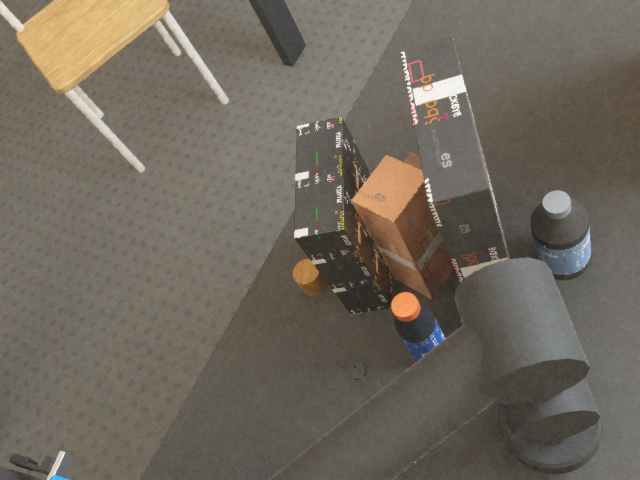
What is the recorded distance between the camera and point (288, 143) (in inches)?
95.12

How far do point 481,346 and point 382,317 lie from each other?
1.278 ft

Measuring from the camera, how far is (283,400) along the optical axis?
0.964 meters

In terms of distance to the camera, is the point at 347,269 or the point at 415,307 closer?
the point at 415,307

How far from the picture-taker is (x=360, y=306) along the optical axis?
3.185 feet

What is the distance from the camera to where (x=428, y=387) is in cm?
59.8

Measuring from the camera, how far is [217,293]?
2.215 metres

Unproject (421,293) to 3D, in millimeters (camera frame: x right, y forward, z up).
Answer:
(134, 972, -70)

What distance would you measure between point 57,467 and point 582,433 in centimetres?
54.4

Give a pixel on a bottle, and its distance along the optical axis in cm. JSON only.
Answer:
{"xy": [562, 235], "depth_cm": 83.5}

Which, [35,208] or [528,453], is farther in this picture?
[35,208]

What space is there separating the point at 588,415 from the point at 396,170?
327 millimetres

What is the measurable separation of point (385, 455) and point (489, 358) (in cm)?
11.7

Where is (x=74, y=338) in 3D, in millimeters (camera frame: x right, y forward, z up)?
(-770, 2315, -309)

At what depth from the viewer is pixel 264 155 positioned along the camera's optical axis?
242.6 centimetres

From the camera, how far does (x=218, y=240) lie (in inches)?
91.11

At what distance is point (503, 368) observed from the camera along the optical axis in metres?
0.564

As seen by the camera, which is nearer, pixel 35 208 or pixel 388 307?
pixel 388 307
